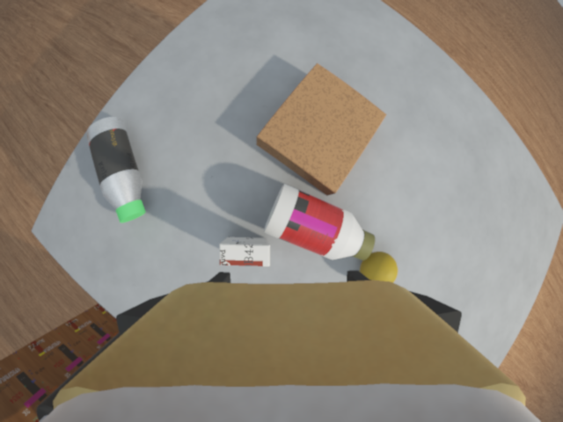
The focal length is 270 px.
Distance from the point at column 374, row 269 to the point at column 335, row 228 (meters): 0.066
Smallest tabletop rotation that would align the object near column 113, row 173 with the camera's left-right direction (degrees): 66
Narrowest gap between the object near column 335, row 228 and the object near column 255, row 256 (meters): 0.006
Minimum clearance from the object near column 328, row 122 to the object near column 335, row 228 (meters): 0.011
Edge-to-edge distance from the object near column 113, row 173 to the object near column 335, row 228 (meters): 0.125
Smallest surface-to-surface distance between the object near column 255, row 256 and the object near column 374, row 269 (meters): 0.103
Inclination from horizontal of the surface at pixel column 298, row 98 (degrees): 0
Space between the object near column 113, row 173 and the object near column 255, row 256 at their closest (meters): 0.090
